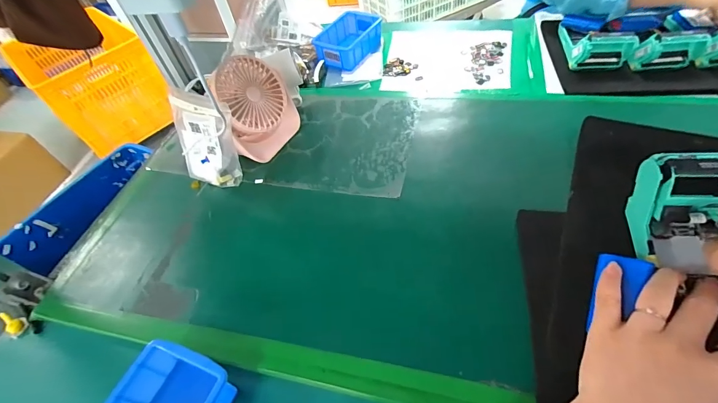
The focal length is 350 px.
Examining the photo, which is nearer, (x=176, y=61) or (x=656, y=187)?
(x=656, y=187)

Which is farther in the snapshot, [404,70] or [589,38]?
[404,70]

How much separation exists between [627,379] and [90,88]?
182.6 cm

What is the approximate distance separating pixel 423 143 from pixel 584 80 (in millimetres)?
316

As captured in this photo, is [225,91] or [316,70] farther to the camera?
[316,70]

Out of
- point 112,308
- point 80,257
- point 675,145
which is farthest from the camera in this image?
point 80,257

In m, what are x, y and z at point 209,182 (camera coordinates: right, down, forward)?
(-0.228, -0.030, 0.529)

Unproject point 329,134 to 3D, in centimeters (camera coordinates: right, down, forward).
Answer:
(-4.9, -11.4, 58.5)

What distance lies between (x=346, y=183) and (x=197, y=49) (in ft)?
1.43

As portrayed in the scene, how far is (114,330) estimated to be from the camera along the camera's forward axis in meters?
0.39

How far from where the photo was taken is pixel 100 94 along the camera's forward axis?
144.2cm

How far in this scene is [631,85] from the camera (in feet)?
1.82

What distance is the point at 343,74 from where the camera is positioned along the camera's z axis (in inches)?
28.17

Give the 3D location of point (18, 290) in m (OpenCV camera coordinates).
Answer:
(-0.424, 0.111, 0.431)

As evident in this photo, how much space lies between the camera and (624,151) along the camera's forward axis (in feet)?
1.10

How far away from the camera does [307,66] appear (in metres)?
0.73

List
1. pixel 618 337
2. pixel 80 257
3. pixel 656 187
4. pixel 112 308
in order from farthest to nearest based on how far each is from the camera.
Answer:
pixel 80 257 → pixel 112 308 → pixel 656 187 → pixel 618 337

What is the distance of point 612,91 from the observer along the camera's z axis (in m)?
0.56

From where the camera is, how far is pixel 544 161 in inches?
18.64

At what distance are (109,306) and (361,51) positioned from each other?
0.62 metres

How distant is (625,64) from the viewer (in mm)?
590

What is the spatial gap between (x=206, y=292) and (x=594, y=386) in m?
0.41

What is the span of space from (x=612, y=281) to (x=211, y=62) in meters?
0.74
